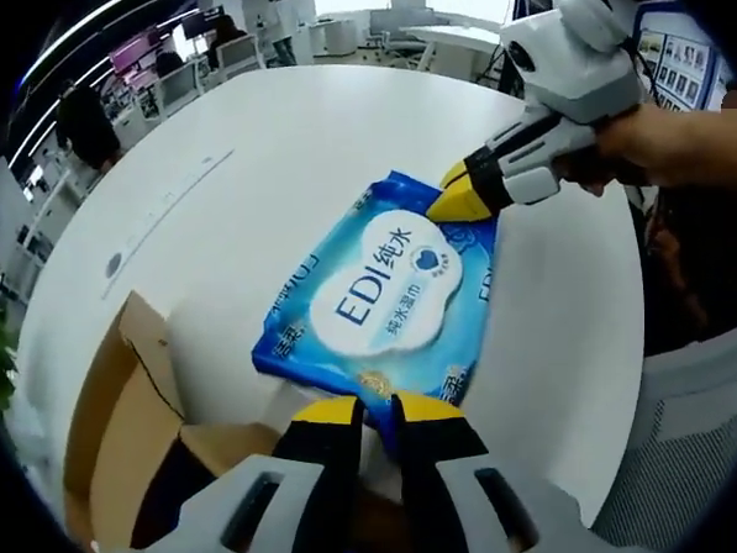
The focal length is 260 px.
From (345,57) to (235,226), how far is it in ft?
15.73

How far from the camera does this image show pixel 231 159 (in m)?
0.31

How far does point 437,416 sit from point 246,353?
0.474 ft

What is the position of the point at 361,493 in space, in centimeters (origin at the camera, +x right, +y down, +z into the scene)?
(-0.6, 13.0, 11.6)

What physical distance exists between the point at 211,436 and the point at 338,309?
0.313ft

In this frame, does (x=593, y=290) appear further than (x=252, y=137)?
No

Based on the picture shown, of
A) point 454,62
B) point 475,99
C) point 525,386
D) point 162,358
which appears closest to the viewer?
point 162,358

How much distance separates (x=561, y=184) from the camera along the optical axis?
0.25 meters

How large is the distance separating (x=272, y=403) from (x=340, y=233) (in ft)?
0.41

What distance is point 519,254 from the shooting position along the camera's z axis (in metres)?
0.20

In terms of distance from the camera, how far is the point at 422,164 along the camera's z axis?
0.26 metres

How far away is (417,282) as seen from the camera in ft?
0.51

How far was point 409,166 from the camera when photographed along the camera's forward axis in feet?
0.87

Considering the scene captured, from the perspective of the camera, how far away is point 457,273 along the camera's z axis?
0.16 m

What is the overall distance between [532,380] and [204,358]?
0.25 metres

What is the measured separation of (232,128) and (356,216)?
37.8 cm

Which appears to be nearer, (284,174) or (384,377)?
(384,377)

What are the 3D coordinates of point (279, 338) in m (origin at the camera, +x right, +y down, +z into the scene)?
(-0.049, 0.034, 0.135)

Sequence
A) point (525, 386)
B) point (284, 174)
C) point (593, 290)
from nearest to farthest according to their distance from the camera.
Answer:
point (525, 386) → point (593, 290) → point (284, 174)

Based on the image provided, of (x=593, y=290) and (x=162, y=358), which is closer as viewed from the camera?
(x=162, y=358)

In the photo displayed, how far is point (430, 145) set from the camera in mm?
285

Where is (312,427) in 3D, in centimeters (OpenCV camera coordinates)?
(-2.1, 5.5, 8.2)

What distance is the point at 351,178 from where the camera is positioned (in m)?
0.26
